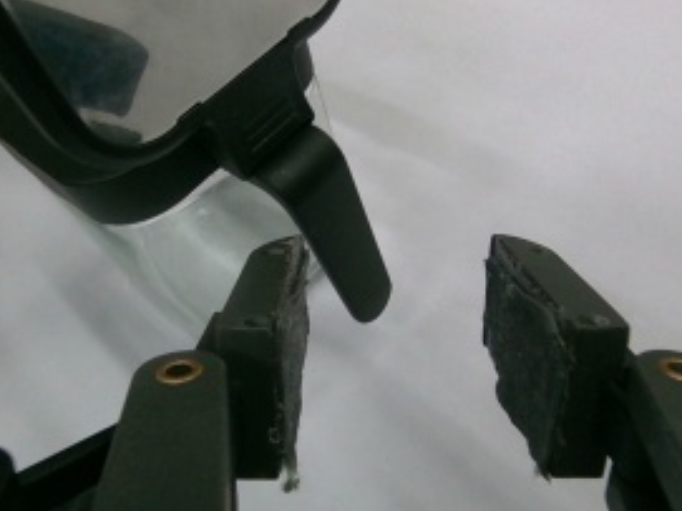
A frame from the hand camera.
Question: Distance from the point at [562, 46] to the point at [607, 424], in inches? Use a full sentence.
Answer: The real-world distance between the point at [607, 424] and the point at [562, 46] is approximately 8.3 inches.

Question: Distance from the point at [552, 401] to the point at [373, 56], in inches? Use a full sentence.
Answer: The real-world distance between the point at [373, 56] and the point at [552, 401] is approximately 8.7 inches.

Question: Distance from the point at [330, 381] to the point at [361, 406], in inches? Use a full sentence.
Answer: The real-world distance between the point at [361, 406] and the point at [330, 381] is approximately 0.5 inches.

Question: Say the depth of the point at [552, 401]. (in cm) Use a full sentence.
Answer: The z-distance from the camera to the point at [552, 401] is 7.5 centimeters.

